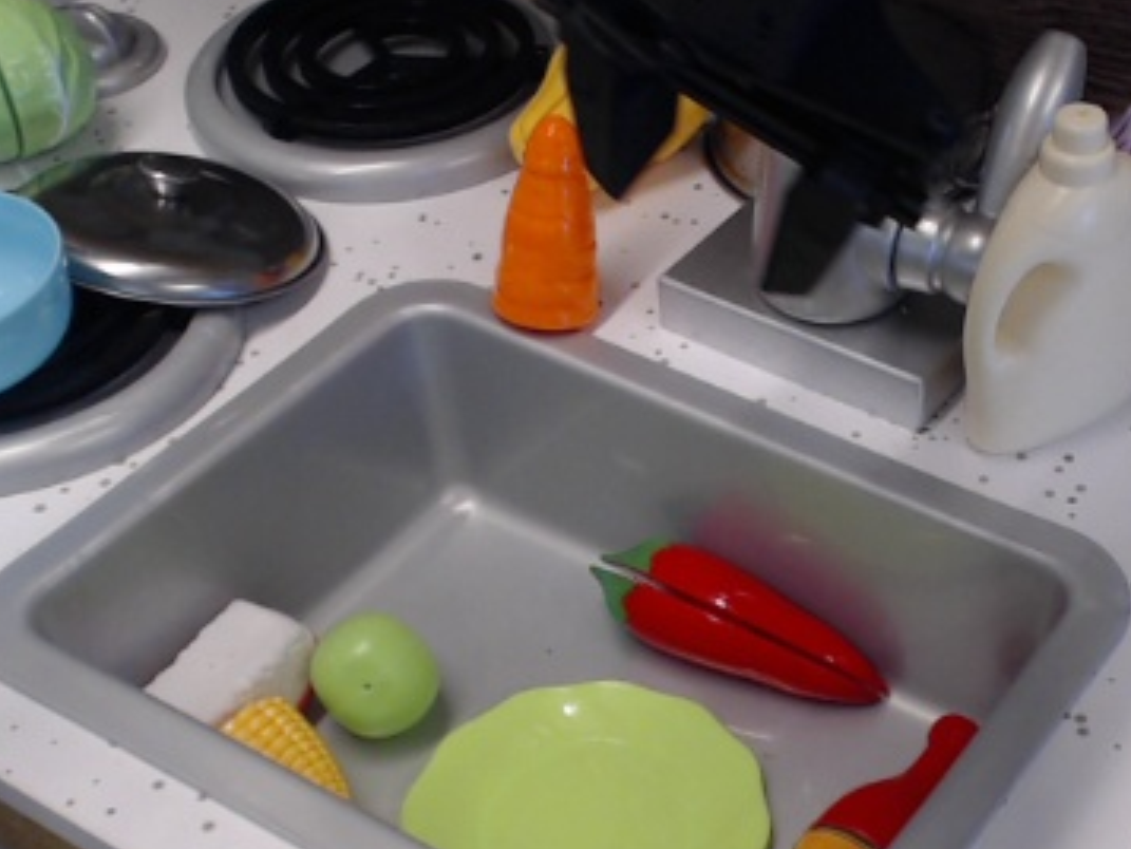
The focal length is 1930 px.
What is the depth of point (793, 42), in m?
0.392
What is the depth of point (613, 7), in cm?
41.8
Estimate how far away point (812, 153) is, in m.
0.416
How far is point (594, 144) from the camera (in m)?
0.446
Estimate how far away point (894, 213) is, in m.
0.422
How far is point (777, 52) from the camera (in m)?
0.392
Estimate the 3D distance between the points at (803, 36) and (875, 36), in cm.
2.1
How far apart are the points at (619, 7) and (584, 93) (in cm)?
2.3
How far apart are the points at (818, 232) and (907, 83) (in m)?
0.039
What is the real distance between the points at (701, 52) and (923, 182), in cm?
5.4
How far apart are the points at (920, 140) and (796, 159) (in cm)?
3.7
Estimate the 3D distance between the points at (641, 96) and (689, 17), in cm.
5.1
